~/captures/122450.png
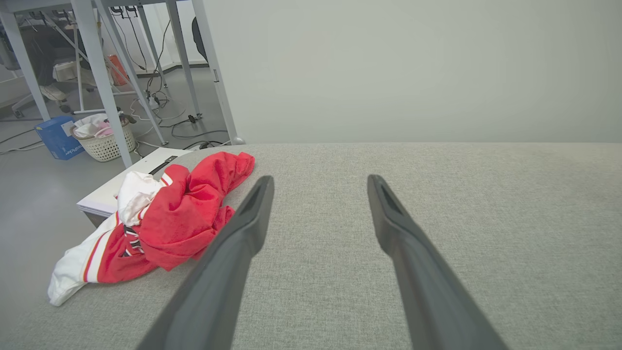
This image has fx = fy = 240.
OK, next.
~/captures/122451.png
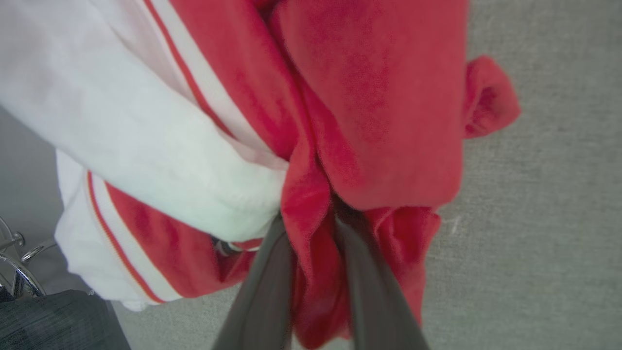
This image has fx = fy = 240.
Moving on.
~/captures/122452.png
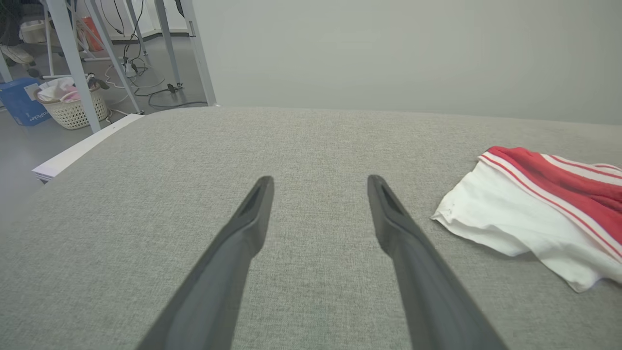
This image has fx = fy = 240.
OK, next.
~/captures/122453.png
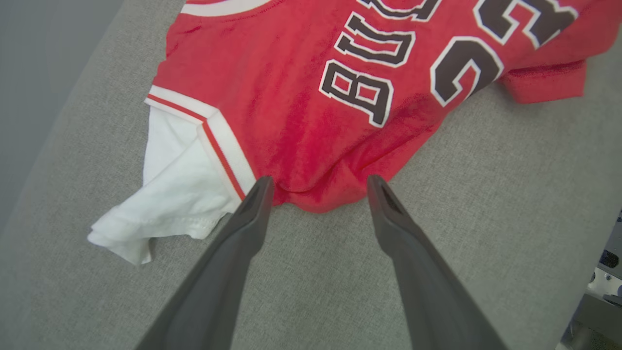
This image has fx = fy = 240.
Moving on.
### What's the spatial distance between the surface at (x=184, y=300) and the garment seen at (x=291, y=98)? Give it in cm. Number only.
13.6

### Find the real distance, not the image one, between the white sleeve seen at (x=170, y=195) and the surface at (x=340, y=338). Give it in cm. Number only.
15.1

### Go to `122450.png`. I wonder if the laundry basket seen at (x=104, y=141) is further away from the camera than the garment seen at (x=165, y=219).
Yes

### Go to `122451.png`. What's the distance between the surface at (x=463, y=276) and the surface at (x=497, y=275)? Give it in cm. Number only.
1.2

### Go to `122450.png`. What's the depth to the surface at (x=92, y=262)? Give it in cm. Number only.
24.5

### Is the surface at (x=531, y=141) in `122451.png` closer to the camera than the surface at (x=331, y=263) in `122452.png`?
Yes

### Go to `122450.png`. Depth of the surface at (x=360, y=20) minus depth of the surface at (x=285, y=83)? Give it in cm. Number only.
-11.0

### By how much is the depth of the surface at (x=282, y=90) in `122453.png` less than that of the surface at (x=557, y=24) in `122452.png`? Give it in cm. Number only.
28.8

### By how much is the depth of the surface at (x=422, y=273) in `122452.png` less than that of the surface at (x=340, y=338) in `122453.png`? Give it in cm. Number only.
10.3

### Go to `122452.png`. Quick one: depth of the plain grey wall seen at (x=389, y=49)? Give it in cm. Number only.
52.9

